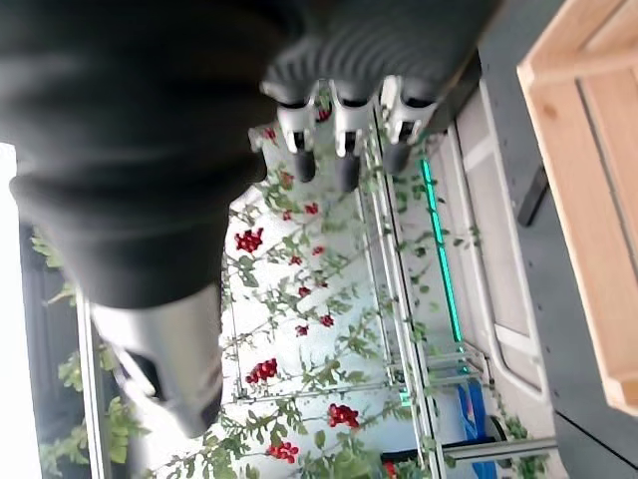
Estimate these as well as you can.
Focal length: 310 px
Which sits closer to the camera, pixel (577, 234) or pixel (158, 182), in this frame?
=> pixel (158, 182)
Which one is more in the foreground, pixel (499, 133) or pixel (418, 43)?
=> pixel (418, 43)
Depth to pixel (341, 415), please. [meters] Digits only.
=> 0.976
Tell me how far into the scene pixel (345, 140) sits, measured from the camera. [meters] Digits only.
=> 0.161
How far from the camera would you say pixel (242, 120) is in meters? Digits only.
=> 0.062
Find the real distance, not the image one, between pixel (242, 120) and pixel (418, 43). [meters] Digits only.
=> 0.049
